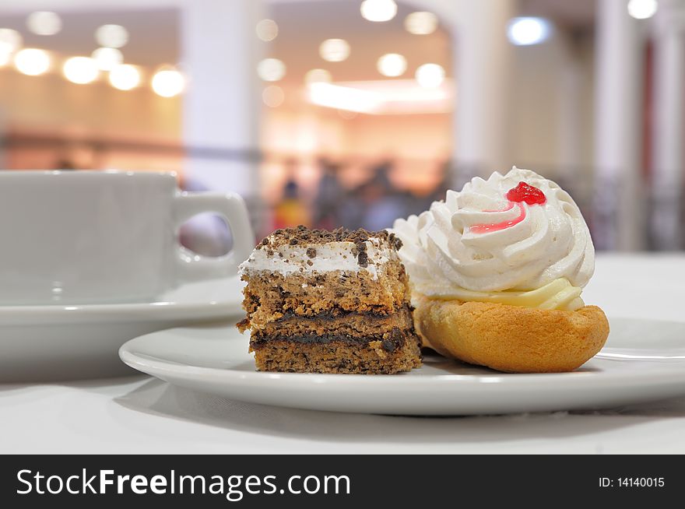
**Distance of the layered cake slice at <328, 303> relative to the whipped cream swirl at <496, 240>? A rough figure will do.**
roughly 5 centimeters

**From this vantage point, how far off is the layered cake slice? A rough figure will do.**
roughly 32 centimeters

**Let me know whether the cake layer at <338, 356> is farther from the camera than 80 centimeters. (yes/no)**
no

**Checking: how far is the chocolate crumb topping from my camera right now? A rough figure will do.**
roughly 32 centimeters

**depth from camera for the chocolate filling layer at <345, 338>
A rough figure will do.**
roughly 32 centimeters

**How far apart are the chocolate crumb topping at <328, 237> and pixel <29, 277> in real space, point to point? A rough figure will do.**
roughly 9 centimeters

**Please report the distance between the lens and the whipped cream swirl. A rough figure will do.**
roughly 33 centimeters

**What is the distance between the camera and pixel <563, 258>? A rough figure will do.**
roughly 33 centimeters

